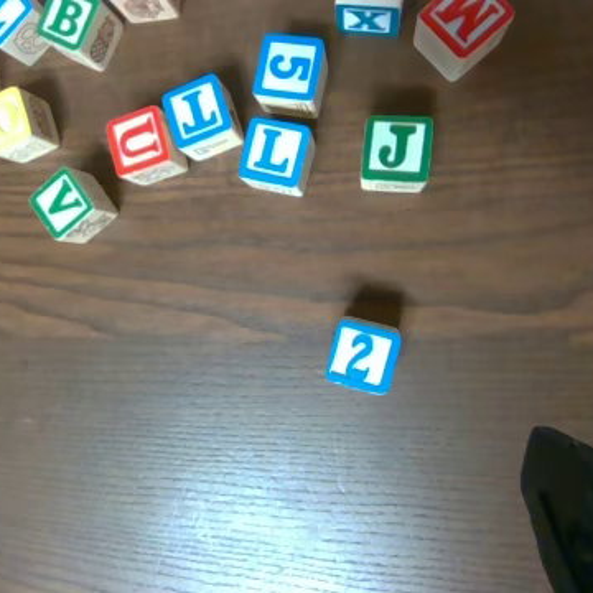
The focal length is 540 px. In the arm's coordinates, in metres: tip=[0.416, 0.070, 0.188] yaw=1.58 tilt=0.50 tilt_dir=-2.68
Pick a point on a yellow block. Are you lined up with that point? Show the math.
Yellow block: at (2, 116)
Going straight down, the gripper lands at: (321, 367)
Error right in the image ≈ -0.171 m
Error up in the image ≈ 0.136 m
Image right, in the arm's axes = (cos(yaw), sin(yaw)) = (cos(1.58), sin(1.58)) = (-0.009, 1.000)
Image up, in the arm's axes = (-sin(yaw), cos(yaw)) = (-1.000, -0.009)
Move = error right × image right + error up × image up = -0.171 × (-0.009, 1.000) + 0.136 × (-1.000, -0.009) = (-0.134, -0.172) m
Goal = tip + move = (0.416, 0.070) + (-0.134, -0.172) = (0.282, -0.102) m
Length of the move = √((-0.134)² + (-0.172)²) = 0.218 m
Lined up (within 0.02 m)? 0.218 ≥ 0.02, so no
